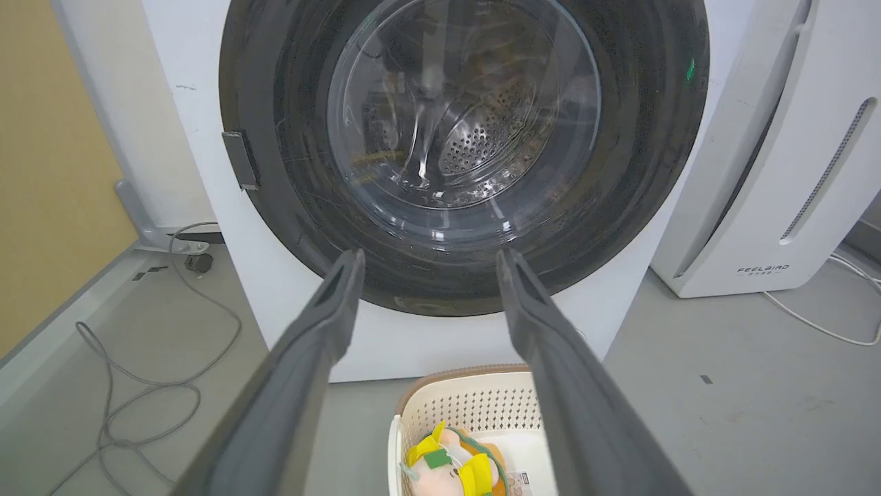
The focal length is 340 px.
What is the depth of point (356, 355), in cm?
57.3
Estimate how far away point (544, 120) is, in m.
0.417
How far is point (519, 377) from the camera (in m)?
0.506
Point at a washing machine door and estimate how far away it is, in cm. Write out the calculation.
Pixel: (641, 137)
Edges: (248, 158), (687, 158)
Apparent span = 687 - 248 = 439 px
Actual span ~ 46.9 cm
Depth = focal length * actual span / apparent span = 340 * 46.9 / 439 = 36.3 cm
